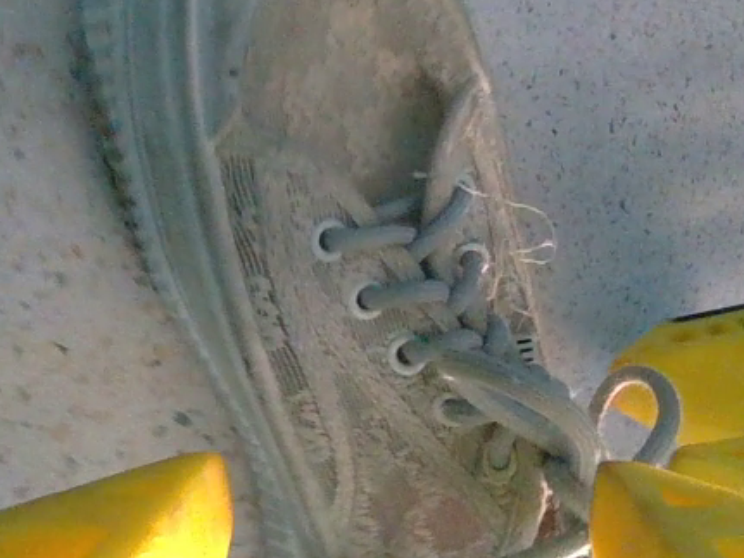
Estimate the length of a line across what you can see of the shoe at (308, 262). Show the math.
Actual size: about 8.7 cm
Opposite edges: (170, 305), (511, 200)
Size in pixels = sqrt((511 - 170)^2 + (305 - 200)^2) = 357 px
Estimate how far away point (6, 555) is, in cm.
6.8
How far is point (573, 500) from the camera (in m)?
0.137
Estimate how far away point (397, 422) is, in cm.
14.5
